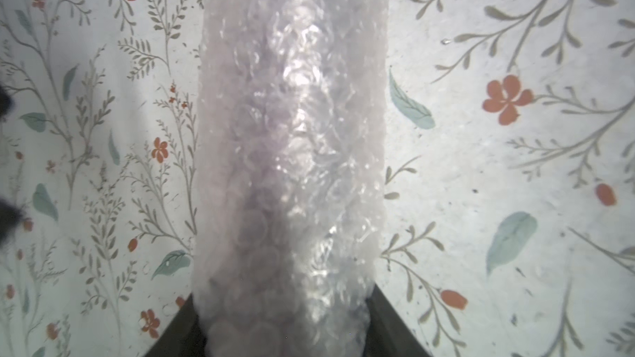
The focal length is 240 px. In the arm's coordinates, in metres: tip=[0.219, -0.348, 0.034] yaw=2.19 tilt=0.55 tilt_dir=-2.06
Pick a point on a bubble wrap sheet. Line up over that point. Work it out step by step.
Bubble wrap sheet: at (292, 95)
Spot straight below the gripper: (303, 255)
Gap right in the picture ≈ 0.009 m (measured in the arm's xy plane; from this camera angle, the point appears left of the landing spot)
Gap up in the picture ≈ 0.063 m
Picture right, in the arm's axes = (cos(yaw), sin(yaw)) = (cos(2.19), sin(2.19)) = (-0.580, 0.814)
Picture up, in the arm's axes = (-sin(yaw), cos(yaw)) = (-0.814, -0.580)
Move = gap right × picture right + gap up × picture up = 0.009 × (-0.580, 0.814) + 0.063 × (-0.814, -0.580) = (-0.057, -0.029) m
Goal = tip + move = (0.219, -0.348) + (-0.057, -0.029) = (0.162, -0.377) m
Length of the move = √((-0.057)² + (-0.029)²) = 0.064 m
Lined up already (within 0.02 m)? 0.064 ≥ 0.02, so no
